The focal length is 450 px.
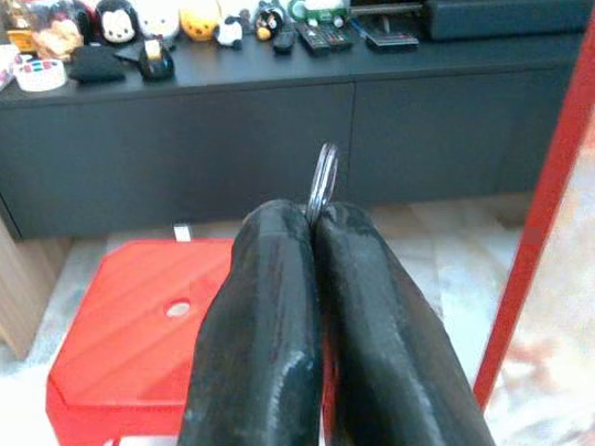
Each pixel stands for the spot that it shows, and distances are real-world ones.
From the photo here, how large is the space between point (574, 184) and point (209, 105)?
0.731m

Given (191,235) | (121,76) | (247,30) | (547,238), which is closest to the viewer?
(547,238)

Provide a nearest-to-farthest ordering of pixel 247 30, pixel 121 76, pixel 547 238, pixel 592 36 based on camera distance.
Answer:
pixel 592 36
pixel 547 238
pixel 121 76
pixel 247 30

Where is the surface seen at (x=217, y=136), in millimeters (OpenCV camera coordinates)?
(-166, -181, 911)

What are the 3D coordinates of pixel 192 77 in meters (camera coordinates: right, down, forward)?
(-0.211, -0.292, 0.873)

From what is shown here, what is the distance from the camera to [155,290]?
0.593m

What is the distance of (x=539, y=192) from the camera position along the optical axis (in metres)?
0.286

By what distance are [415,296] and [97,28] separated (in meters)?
1.205

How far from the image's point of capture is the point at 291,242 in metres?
0.071

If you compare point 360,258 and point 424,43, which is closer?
point 360,258

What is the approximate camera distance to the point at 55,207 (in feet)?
3.147

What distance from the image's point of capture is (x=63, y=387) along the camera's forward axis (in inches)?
19.13

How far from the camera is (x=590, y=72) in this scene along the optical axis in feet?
0.758

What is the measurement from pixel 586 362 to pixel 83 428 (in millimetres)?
491

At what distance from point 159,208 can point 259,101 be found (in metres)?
0.339

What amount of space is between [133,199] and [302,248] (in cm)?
97.8

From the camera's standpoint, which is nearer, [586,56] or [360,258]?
[360,258]

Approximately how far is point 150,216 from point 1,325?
0.384m

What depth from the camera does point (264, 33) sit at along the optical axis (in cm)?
105.7

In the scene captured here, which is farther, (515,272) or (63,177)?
(63,177)

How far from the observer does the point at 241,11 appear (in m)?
1.114

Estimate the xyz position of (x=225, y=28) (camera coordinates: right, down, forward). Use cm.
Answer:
(-16.7, -44.9, 100.2)

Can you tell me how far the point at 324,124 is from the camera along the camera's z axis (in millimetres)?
932
